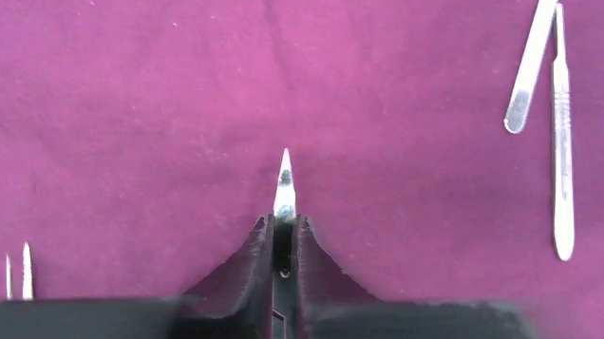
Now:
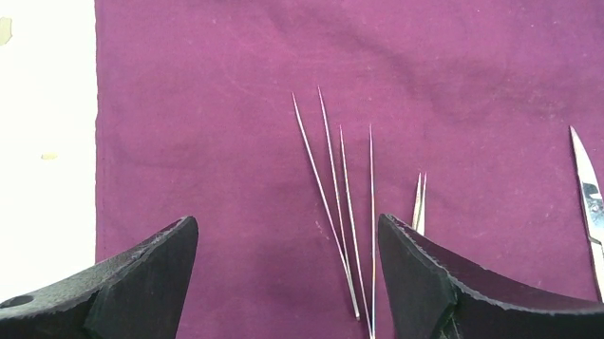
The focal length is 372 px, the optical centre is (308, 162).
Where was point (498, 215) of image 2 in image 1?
[142, 283]
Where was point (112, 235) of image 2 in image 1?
out of view
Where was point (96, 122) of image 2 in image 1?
out of view
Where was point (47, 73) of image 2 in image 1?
out of view
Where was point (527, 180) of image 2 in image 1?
[179, 236]
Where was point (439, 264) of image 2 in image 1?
on the gripper
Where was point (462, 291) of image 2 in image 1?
on the gripper
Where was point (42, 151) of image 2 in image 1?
out of view
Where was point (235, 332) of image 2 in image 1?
out of view
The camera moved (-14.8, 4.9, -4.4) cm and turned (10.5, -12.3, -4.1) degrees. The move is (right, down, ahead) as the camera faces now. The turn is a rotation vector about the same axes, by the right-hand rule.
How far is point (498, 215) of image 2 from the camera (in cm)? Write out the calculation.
In image 1: (142, 283)
Lens distortion: small
With the camera's turn undone = (142, 283) rotated by (-10.5, 12.3, 4.1) degrees = (212, 342)
Parallax in x = 212 − 498 = -286 px
Pixels from centre = 212 − 308 = -96 px
Depth = (focal length × move right − pixels from centre × move ahead) ÷ parallax = (372 × (-14.8) − (-96) × (-4.4)) ÷ (-286) = (-5505.6 − 422.4) ÷ (-286) = -5928 ÷ (-286) = 20.7 cm
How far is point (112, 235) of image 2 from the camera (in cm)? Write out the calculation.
In image 1: out of view, so can't triangulate
Depth ≈ 21.2 cm
